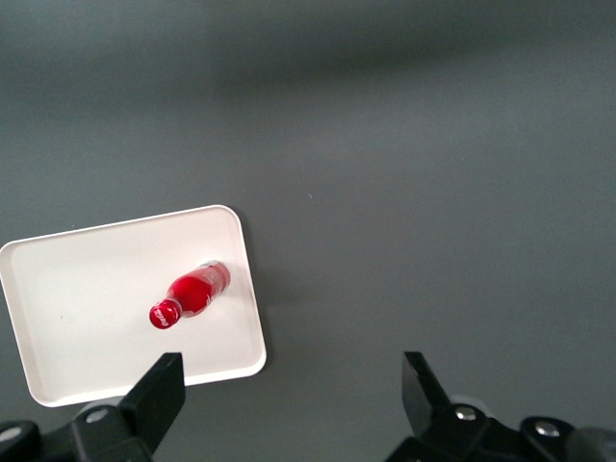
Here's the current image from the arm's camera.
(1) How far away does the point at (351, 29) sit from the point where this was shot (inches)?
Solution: 20.7
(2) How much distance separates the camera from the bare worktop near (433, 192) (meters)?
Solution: 0.544
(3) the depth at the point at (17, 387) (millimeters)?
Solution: 573
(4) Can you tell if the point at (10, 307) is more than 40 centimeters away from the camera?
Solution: Yes
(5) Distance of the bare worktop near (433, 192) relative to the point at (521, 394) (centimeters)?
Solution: 34.3
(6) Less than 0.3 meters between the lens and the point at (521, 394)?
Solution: No
